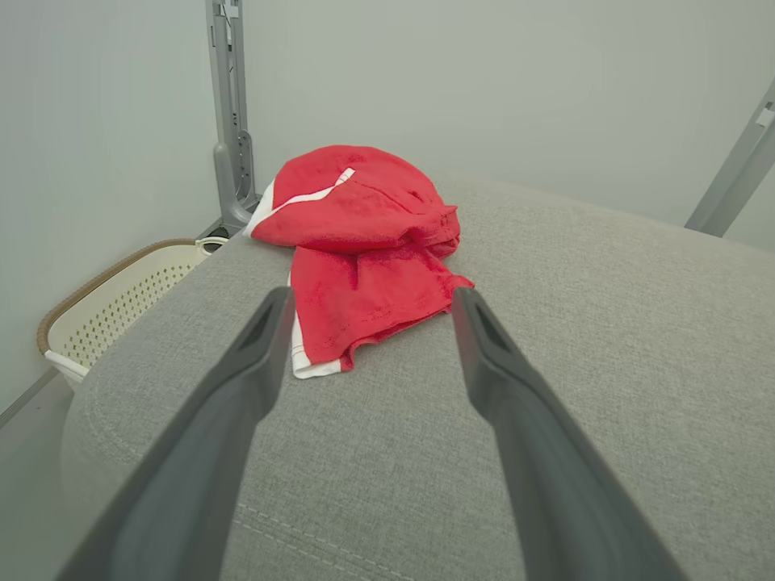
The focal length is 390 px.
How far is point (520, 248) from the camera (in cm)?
37.3
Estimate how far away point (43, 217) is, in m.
0.48
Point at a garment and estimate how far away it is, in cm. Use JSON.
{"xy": [351, 206], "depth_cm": 34.8}
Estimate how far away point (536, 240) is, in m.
0.39
